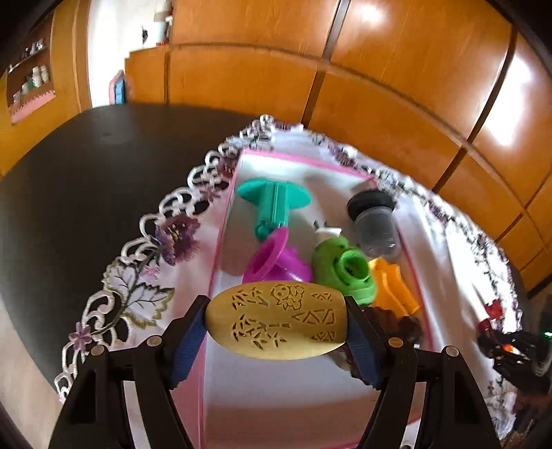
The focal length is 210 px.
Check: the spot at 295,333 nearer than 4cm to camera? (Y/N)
N.
